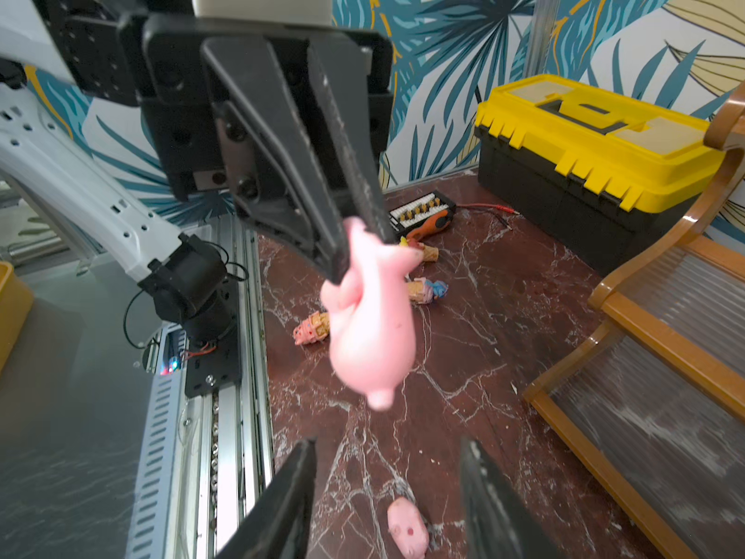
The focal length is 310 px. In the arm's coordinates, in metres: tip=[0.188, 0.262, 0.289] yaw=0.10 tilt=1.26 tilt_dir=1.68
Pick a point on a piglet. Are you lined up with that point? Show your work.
Piglet: pixel (371, 319)
Where the gripper would land if lowered vertically: below the image
Gap right in the image ≈ -0.001 m
Gap up in the image ≈ 0.016 m
Image right, in the arm's axes = (cos(yaw), sin(yaw)) = (cos(0.10), sin(0.10)) = (0.995, 0.100)
Image up, in the arm's axes = (-sin(yaw), cos(yaw)) = (-0.100, 0.995)
Move = gap right × image right + gap up × image up = -0.001 × (0.995, 0.100) + 0.016 × (-0.100, 0.995) = (-0.003, 0.016) m
Target = tip + move = (0.188, 0.262) + (-0.003, 0.016) = (0.185, 0.278) m
Distance to move = √((-0.003)² + 0.016²) = 0.016 m
Lined up (within 0.02 m)? 0.016 < 0.02, so yes
